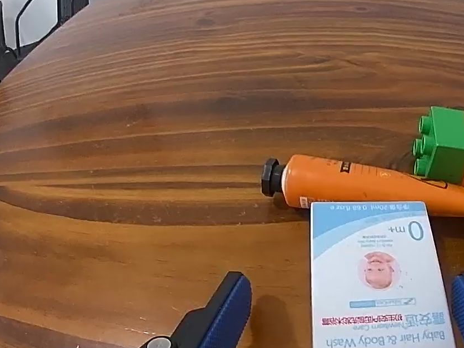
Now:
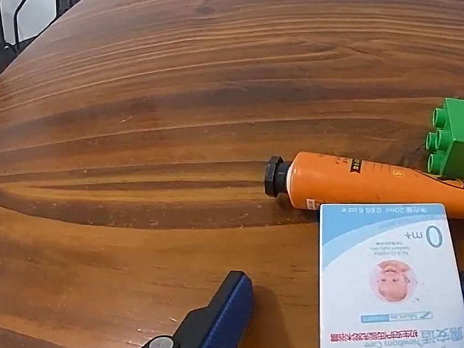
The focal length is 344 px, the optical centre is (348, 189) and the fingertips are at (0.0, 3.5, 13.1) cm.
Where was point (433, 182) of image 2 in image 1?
[417, 182]
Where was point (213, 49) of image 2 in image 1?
[213, 59]
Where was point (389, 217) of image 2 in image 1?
[374, 214]
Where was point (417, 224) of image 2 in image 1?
[400, 220]
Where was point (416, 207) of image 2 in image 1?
[399, 204]
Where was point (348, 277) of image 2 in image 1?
[337, 267]
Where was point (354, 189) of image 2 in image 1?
[343, 188]
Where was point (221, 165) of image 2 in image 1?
[221, 168]
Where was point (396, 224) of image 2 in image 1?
[381, 219]
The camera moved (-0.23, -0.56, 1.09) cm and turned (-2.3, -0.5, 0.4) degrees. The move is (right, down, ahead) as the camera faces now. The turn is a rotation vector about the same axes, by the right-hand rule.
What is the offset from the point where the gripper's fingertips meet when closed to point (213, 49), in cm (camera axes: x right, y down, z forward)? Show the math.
Match in image 1: (213, 59)
Lens distortion: too large to triangulate
Depth by eye ≈ 23.9 cm
Right of the camera ≈ -10.6 cm
Down from the camera ≈ -11.0 cm
Offset = (right, down, depth) − fingertips = (-10.6, -11.0, 23.9) − (0.0, 3.5, 13.1) = (-10.6, -14.5, 10.8) cm
Between the fingers? no
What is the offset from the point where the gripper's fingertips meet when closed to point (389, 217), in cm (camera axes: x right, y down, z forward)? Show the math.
Match in image 1: (374, 214)
Lens distortion: small
Corrected for the turn = (374, 214) rotated by (2.3, 0.5, -0.4) degrees = (377, 200)
Disparity in y = 200 − 217 = -17 px
Pixels from centre = 200 − 189 = 11 px
Depth = (focal length × move down − pixels from centre × move ahead) / disparity = (344 × (-0.56) − 11 × 1.09) / (-17) = (-192.64 − 11.99) / (-17) = -204.63 / (-17) = 12.0 cm
Right of the camera = (x − centre x) × depth / focal length = (389 − 348) × 12.0 / 344 = 1.4 cm
Down from the camera = (y − centre y) × depth / focal length = (217 − 189) × 12.0 / 344 = 1.0 cm
Offset = (right, down, depth) − fingertips = (1.4, 1.0, 12.0) − (0.0, 3.5, 13.1) = (1.4, -2.5, -1.1) cm
Between the fingers? no
